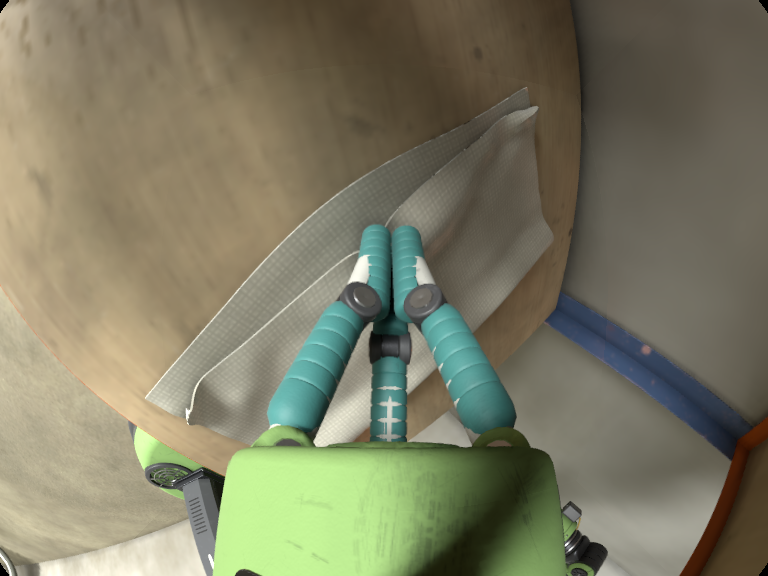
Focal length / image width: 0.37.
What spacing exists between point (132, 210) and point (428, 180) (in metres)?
0.138

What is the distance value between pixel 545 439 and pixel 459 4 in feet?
2.714

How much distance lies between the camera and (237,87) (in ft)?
0.251

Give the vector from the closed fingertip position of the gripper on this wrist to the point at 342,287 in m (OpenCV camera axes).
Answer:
(-0.024, 0.015, 0.013)

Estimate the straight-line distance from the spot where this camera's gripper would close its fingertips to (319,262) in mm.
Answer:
34

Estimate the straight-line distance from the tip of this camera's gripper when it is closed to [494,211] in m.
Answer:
0.100

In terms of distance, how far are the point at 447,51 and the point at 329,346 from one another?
0.152m

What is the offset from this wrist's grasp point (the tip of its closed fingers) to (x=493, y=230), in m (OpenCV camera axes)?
(0.077, -0.027, 0.066)

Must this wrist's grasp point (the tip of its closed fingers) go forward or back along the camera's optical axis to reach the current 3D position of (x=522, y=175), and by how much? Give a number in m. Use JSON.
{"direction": "forward", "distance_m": 0.057}

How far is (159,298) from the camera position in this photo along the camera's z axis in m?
0.094

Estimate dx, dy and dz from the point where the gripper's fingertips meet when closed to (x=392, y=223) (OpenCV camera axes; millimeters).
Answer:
(1, -18, 13)

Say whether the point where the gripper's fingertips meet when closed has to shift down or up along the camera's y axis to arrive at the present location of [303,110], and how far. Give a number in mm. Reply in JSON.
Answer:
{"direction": "up", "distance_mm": 56}

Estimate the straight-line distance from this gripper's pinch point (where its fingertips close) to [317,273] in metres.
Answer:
0.036

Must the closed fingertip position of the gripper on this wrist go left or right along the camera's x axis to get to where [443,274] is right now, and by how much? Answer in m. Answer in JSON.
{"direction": "right", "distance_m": 0.036}

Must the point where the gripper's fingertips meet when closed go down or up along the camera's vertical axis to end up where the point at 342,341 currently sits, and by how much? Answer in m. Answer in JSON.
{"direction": "down", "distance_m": 0.030}

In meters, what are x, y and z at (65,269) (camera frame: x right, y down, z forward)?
(-0.127, -0.007, 0.062)

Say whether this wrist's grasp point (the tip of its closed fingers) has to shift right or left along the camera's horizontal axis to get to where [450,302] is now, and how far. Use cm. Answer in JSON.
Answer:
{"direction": "right", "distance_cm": 4.5}

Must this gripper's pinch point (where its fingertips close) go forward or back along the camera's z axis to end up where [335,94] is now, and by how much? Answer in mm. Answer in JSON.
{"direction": "back", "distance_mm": 31}

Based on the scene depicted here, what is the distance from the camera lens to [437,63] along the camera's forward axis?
0.112 metres

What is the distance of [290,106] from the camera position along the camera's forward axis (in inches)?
3.59
